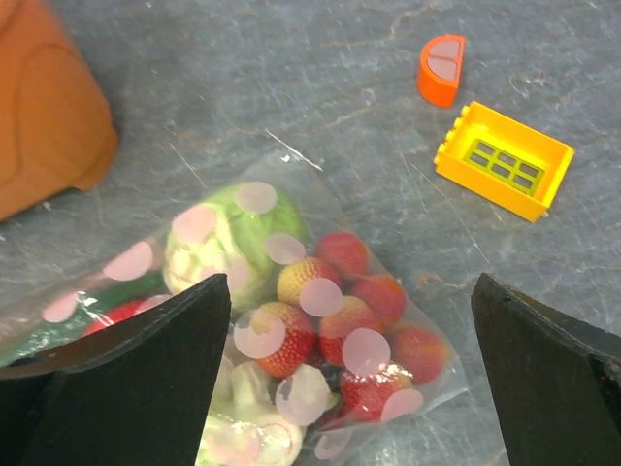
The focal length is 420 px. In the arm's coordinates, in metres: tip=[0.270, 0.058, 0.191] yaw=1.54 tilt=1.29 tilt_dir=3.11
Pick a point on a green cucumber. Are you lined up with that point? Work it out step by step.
Green cucumber: pixel (49, 335)
Where the gripper would land if lowered straight down: (351, 327)
Offset right in the picture ≈ -0.163 m
Offset up in the picture ≈ -0.005 m
Picture right, in the arm's axes = (cos(yaw), sin(yaw)) = (cos(1.54), sin(1.54)) = (0.031, 1.000)
Picture up, in the arm's axes = (-sin(yaw), cos(yaw)) = (-1.000, 0.031)
Move = offset right · picture right + offset up · picture up = -0.163 · (0.031, 1.000) + (-0.005) · (-1.000, 0.031) = (0.000, -0.163) m
New position = tip + move = (0.270, 0.058) + (0.000, -0.163) = (0.270, -0.105) m
Distance to move = √(0.000² + (-0.163)²) = 0.163 m
Lined up (within 0.02 m)? 0.163 ≥ 0.02, so no
